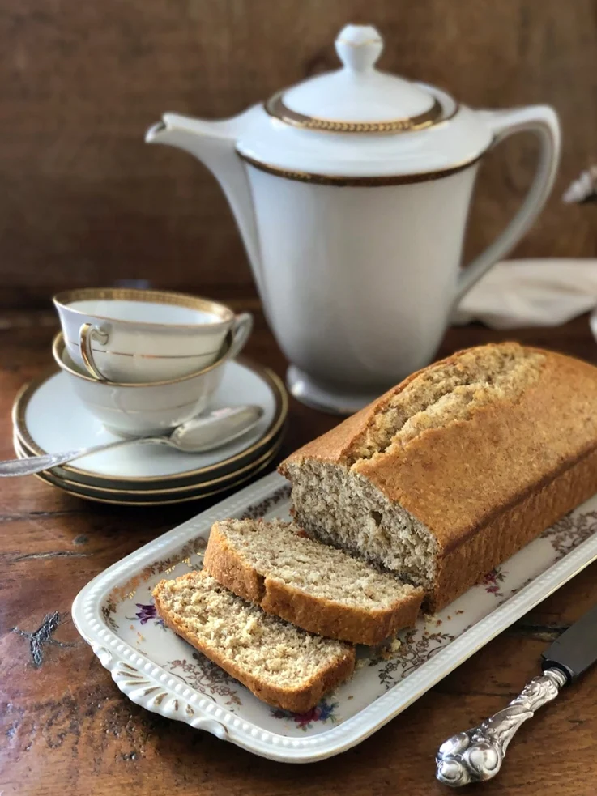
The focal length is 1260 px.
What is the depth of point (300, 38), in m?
0.828
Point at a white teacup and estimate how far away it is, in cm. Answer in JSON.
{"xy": [151, 396], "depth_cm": 67.4}
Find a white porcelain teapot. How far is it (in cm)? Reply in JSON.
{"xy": [360, 213], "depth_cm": 69.1}
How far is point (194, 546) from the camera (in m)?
0.646
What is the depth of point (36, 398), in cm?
73.5
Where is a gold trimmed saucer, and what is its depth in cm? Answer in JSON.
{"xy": [146, 456], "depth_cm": 68.9}
